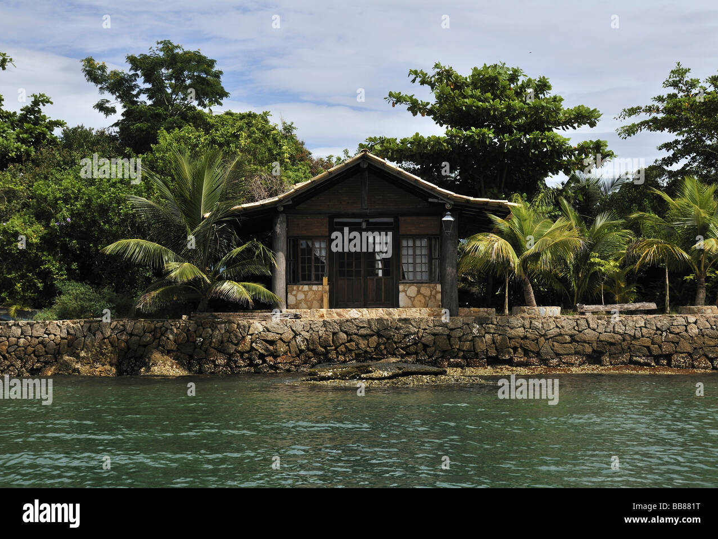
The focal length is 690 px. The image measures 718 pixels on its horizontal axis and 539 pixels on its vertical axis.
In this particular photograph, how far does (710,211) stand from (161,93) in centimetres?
3047

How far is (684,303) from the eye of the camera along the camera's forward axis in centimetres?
2313

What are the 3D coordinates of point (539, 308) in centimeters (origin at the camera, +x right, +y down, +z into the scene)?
(512, 110, 1959)

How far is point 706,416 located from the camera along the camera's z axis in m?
12.0

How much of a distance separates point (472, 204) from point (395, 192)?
2370 millimetres

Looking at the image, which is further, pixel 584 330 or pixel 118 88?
pixel 118 88

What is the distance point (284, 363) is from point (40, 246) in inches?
380

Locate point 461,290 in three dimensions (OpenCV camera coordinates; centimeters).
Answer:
(359, 75, 2416)

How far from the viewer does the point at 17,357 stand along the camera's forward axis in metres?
19.1

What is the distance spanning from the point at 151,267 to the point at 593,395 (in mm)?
14948

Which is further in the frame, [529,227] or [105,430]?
[529,227]

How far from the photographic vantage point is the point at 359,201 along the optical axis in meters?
20.2

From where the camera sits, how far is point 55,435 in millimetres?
11041

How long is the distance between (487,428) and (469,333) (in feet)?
25.2

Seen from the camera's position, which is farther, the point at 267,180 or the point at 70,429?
the point at 267,180

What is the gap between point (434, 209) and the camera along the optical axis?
2012 cm

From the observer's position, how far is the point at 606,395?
47.0 feet

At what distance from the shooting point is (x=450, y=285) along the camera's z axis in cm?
1937

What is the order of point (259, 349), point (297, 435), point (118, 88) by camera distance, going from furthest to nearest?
point (118, 88) → point (259, 349) → point (297, 435)

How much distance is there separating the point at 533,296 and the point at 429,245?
337 centimetres

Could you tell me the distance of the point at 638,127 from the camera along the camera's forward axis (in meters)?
26.4

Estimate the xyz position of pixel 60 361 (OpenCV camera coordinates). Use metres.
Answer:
(-8.11, 2.49, 18.84)

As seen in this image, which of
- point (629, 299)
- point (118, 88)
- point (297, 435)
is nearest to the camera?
point (297, 435)
